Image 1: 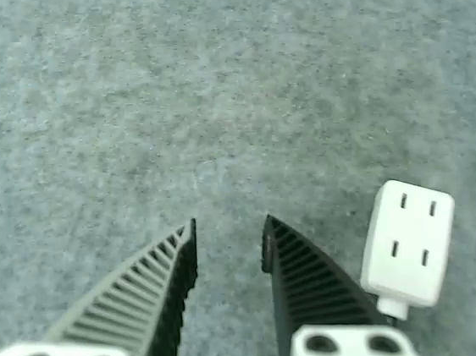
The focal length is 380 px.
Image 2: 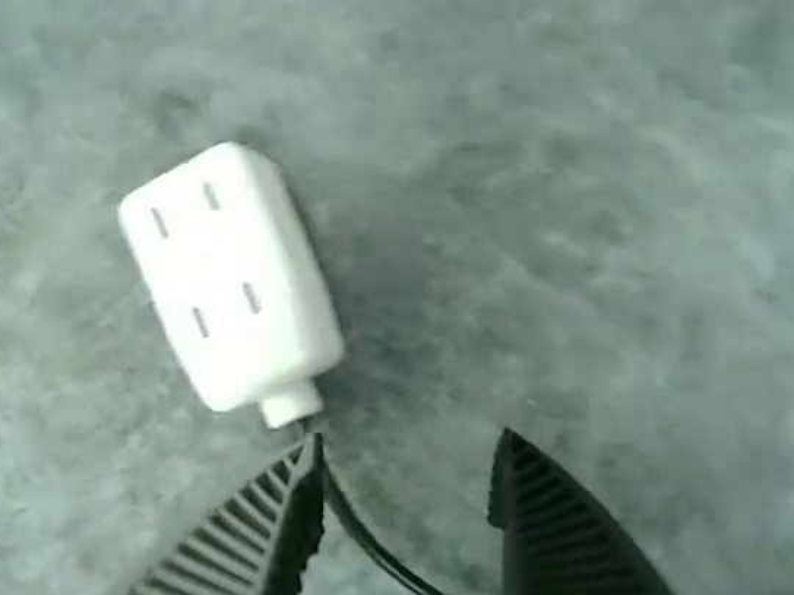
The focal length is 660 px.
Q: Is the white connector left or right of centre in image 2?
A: left
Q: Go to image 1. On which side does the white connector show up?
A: right
